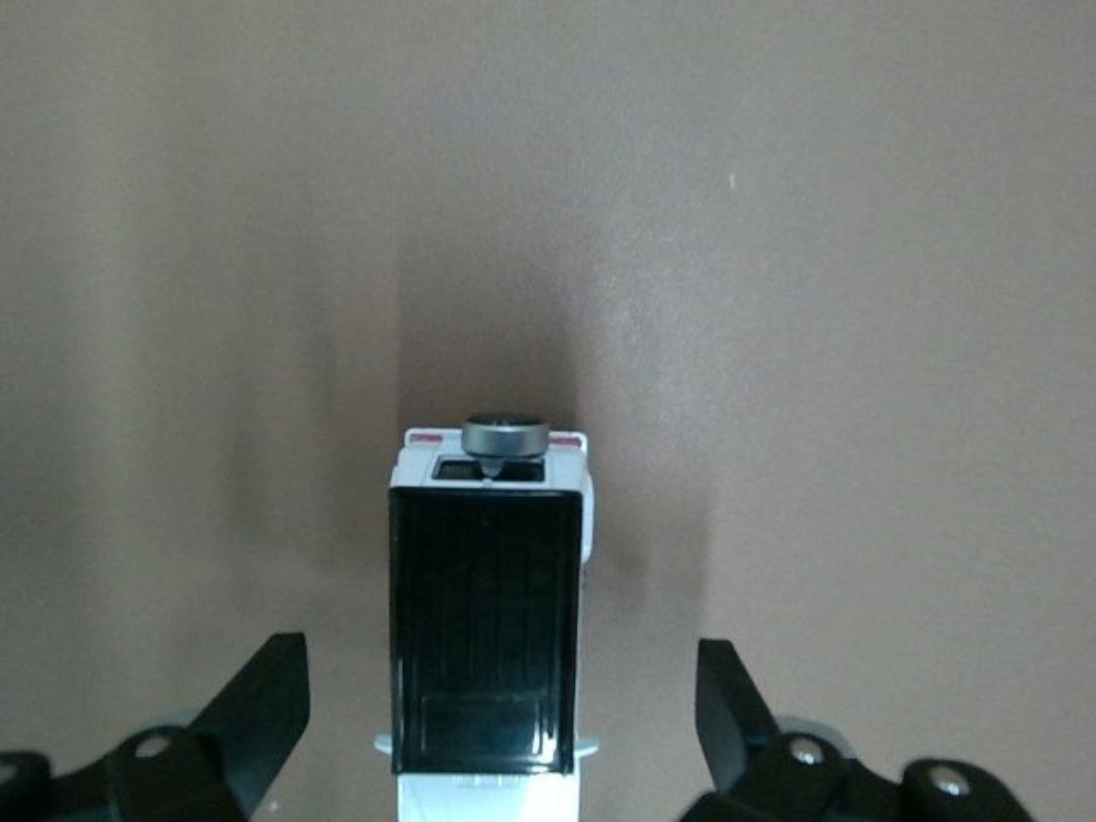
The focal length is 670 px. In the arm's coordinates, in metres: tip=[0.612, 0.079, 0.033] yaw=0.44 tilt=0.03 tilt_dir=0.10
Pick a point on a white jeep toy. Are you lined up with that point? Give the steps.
White jeep toy: pixel (487, 603)
Spot straight below the gripper: (508, 654)
Gap right in the picture ~ -0.003 m
Gap up in the picture ~ 0.024 m
Picture right, in the arm's axes = (cos(yaw), sin(yaw)) = (cos(0.44), sin(0.44)) = (0.905, 0.426)
Picture up, in the arm's axes = (-sin(yaw), cos(yaw)) = (-0.426, 0.905)
Move = gap right * picture right + gap up * picture up = -0.003 * (0.905, 0.426) + 0.024 * (-0.426, 0.905) = (-0.013, 0.020) m
New position = tip + move = (0.612, 0.079) + (-0.013, 0.020) = (0.599, 0.099) m
Distance to move = sqrt((-0.013)**2 + 0.020**2) = 0.024 m
Lined up (within 0.02 m)? 0.024 >= 0.02, so no
